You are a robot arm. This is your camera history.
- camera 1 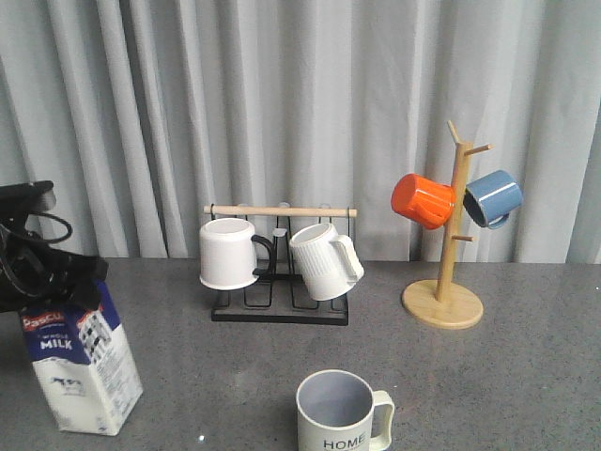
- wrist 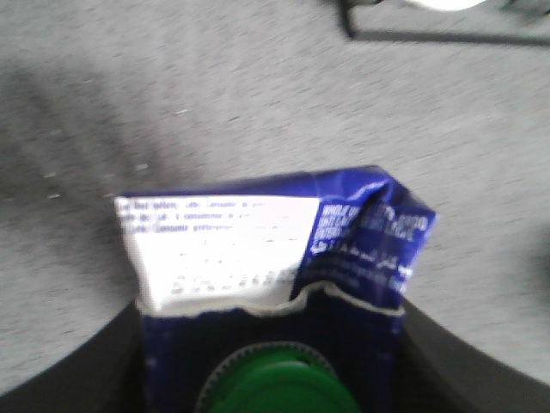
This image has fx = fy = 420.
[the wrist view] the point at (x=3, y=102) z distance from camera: 29 centimeters.
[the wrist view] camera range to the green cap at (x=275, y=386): 7 centimeters.
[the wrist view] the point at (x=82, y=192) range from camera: 28 centimeters.
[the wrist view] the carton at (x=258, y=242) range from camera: 8 centimeters.
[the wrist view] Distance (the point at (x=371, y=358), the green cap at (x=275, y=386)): 2 centimeters.
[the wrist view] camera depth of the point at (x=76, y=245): 27 centimeters.
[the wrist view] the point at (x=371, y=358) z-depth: 8 centimeters.
